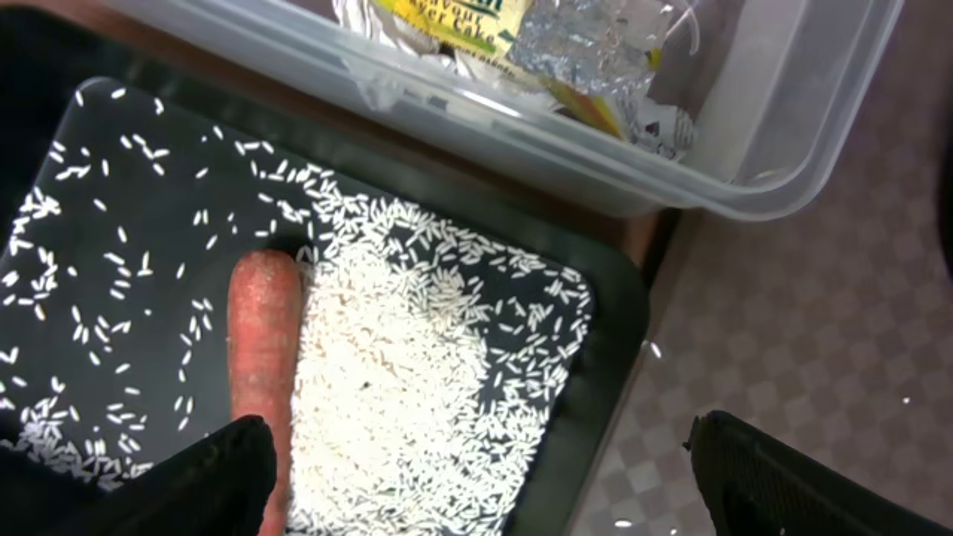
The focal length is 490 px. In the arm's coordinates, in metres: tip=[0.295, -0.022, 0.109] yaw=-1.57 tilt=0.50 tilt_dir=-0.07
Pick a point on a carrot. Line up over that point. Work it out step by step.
Carrot: pixel (265, 298)
Going straight down, the gripper lands at: (465, 357)
Offset right in the picture ≈ -0.077 m
Offset up in the picture ≈ 0.025 m
Picture right, in the arm's axes = (cos(yaw), sin(yaw)) = (cos(-1.57), sin(-1.57)) = (0.001, -1.000)
Picture up, in the arm's axes = (-sin(yaw), cos(yaw)) = (1.000, 0.001)
Move = offset right × picture right + offset up × picture up = -0.077 × (0.001, -1.000) + 0.025 × (1.000, 0.001) = (0.025, 0.077) m
Goal = tip + move = (0.295, -0.022) + (0.025, 0.077) = (0.320, 0.055) m
Distance to move = √(0.025² + 0.077²) = 0.081 m
Lined up before moving (within 0.02 m)? 0.081 ≥ 0.02, so no
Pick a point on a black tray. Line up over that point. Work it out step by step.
Black tray: pixel (54, 54)
Going straight down, the gripper lands at: (465, 357)
Offset right in the picture ≈ -0.176 m
Offset up in the picture ≈ 0.126 m
Picture right, in the arm's axes = (cos(yaw), sin(yaw)) = (cos(-1.57), sin(-1.57)) = (0.001, -1.000)
Picture up, in the arm's axes = (-sin(yaw), cos(yaw)) = (1.000, 0.001)
Move = offset right × picture right + offset up × picture up = -0.176 × (0.001, -1.000) + 0.126 × (1.000, 0.001) = (0.126, 0.176) m
Goal = tip + move = (0.295, -0.022) + (0.126, 0.176) = (0.421, 0.154) m
Distance to move = √(0.126² + 0.176²) = 0.216 m
Lined up before moving (within 0.02 m)? 0.216 ≥ 0.02, so no
